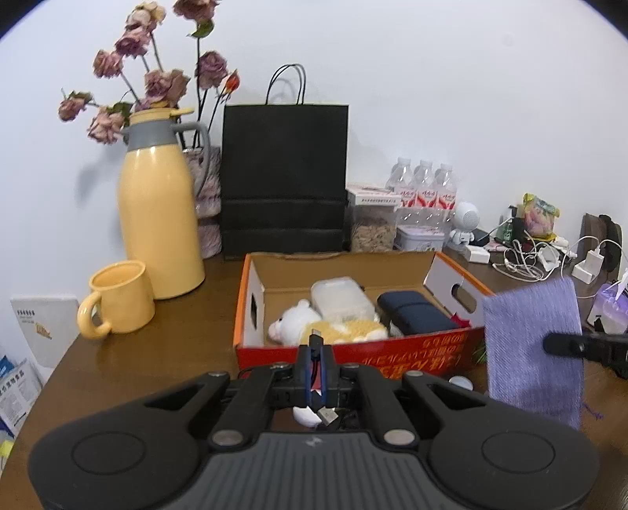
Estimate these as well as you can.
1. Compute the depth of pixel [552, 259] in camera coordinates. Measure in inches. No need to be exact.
It's roughly 25 inches from the lens.
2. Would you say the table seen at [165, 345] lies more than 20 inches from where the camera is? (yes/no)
No
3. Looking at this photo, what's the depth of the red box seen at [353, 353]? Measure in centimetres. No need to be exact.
It's about 27 centimetres away.
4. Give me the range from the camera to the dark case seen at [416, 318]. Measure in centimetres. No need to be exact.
Estimated at 32 centimetres.
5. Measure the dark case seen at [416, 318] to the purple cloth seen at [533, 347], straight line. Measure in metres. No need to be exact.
They're about 0.15 metres apart.
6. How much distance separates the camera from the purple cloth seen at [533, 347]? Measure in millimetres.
Estimated at 191 millimetres.
